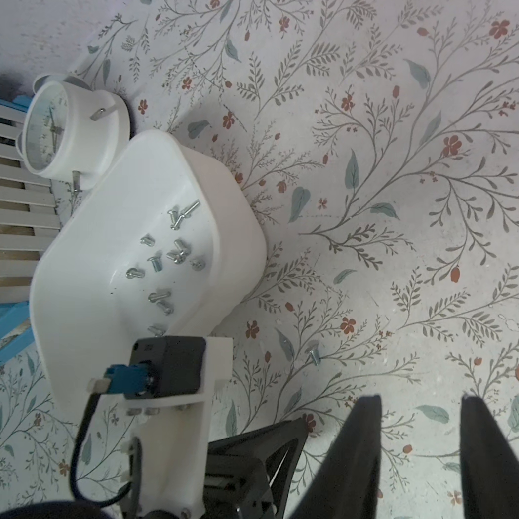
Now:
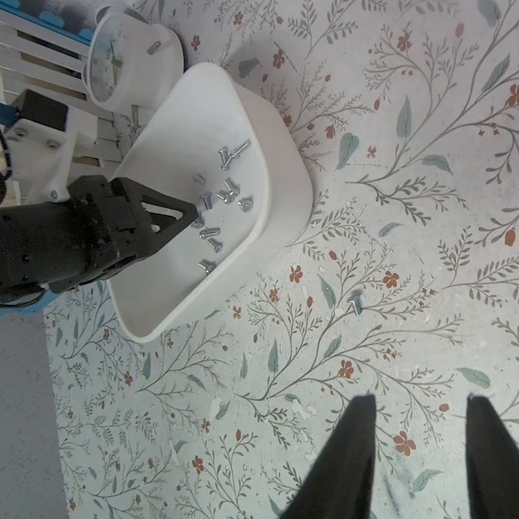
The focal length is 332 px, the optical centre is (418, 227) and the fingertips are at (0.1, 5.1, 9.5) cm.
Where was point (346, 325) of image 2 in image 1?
[306, 377]
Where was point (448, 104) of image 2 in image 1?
[390, 156]
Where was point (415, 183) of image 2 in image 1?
[365, 231]
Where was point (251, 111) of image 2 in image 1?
[199, 174]
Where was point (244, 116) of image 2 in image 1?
[192, 179]
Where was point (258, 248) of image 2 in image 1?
[212, 307]
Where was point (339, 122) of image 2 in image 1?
[289, 177]
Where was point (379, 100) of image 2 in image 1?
[327, 156]
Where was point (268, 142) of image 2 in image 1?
[218, 202]
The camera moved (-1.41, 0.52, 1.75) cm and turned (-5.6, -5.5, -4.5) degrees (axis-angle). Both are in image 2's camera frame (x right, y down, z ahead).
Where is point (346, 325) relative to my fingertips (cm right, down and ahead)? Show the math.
Match in image 1: (306, 377)
Lens distortion: small, but non-square pixels can throw off triangulation
Depth ≈ 29.4 cm
Right of the camera ≈ -6.4 cm
Down from the camera ≈ 8.1 cm
Offset = (right, down, depth) − fingertips = (-6.4, 8.1, 29.4) − (0.1, 5.1, 9.5) = (-6.5, 3.0, 19.9) cm
Between the fingers? no
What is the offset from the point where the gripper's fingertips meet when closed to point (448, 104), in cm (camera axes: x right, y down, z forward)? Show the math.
Match in image 1: (390, 156)
Lens distortion: small
Corrected for the turn = (390, 156) rotated by (5.6, 5.5, 4.5) degrees = (429, 121)
Parallax in x = 429 − 448 = -19 px
Pixels from centre = 429 − 418 = 11 px
Depth = (focal length × move right − pixels from centre × move ahead) ÷ parallax = (332 × (-1.41) − 11 × 1.75) ÷ (-19) = (-468.12 − 19.25) ÷ (-19) = -487.37 ÷ (-19) = 25.7 cm
Right of the camera ≈ 2.3 cm
Down from the camera ≈ -8.9 cm
Offset = (right, down, depth) − fingertips = (2.3, -8.9, 25.7) − (0.1, 5.1, 9.5) = (2.2, -14.0, 16.2) cm
Between the fingers? no
